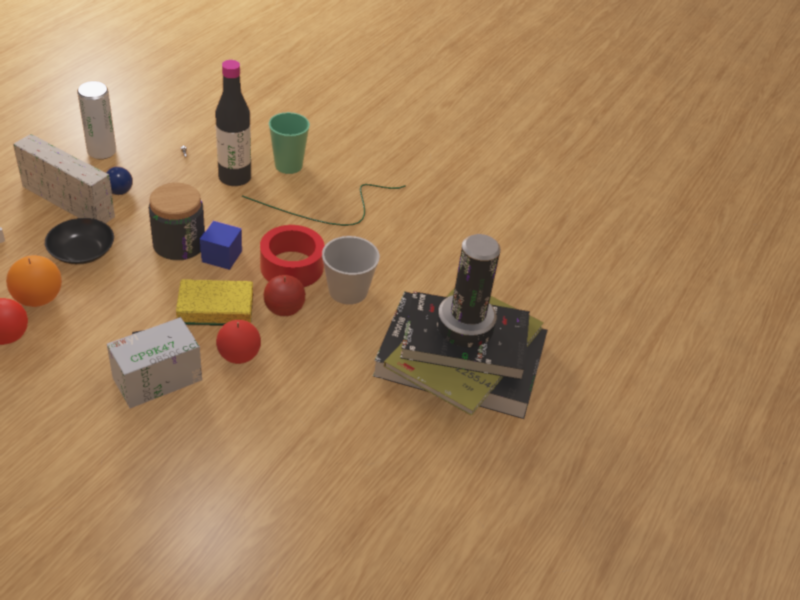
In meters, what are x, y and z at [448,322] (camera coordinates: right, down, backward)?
(0.070, 0.032, -1.406)

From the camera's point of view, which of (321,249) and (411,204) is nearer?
(321,249)

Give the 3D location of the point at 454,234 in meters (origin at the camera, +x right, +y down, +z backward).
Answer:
(0.096, -0.115, -1.711)

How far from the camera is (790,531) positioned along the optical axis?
1.326m

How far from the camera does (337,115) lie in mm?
1941

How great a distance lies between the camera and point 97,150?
1753 mm

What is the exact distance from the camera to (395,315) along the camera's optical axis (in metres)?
1.504

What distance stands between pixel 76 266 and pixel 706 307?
1.038 meters

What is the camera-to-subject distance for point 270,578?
120.7cm

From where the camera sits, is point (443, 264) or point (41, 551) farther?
point (443, 264)

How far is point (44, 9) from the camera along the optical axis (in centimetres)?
213.2

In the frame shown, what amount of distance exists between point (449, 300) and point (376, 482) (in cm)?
29.2

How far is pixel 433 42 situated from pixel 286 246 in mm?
782

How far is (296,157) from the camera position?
176.5 cm

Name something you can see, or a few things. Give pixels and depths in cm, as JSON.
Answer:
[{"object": "book", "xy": [481, 358], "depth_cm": 140.9}, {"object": "bottle", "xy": [233, 129], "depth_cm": 166.6}]

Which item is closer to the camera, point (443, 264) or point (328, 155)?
point (443, 264)

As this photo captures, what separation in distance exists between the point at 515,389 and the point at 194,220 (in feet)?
1.883

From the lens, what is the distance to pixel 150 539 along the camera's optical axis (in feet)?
4.037
